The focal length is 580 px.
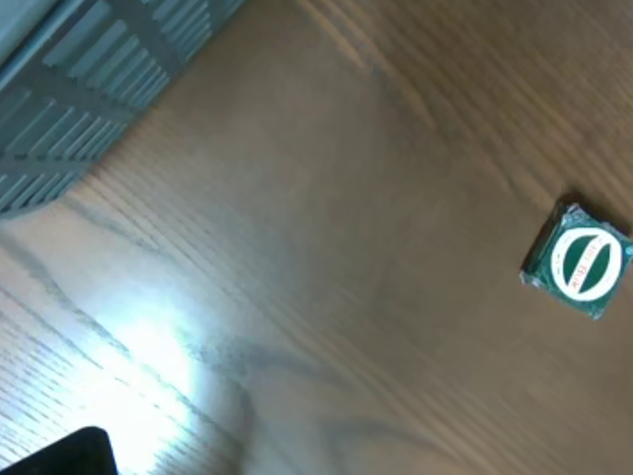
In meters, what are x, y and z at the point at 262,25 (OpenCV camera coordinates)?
(-0.034, -0.140, 0.397)

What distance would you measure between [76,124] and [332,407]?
0.836 feet

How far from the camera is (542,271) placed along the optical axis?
0.398m

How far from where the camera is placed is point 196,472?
0.413 metres

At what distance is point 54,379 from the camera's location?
403mm

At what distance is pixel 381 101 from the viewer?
0.405m

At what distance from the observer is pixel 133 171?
0.398 meters

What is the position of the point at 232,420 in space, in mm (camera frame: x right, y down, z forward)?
(-57, 128, 412)

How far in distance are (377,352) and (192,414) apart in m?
0.135

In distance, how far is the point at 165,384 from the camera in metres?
0.408

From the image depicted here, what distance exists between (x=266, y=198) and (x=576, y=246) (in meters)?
0.218

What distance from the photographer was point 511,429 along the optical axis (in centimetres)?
42.7

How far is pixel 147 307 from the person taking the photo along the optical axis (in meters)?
0.404

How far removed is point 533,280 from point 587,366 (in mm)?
90

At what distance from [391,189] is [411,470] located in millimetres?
209

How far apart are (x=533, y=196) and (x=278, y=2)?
0.733 ft

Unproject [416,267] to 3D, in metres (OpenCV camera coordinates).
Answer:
(0.073, 0.022, 0.414)

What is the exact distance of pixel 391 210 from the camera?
410mm
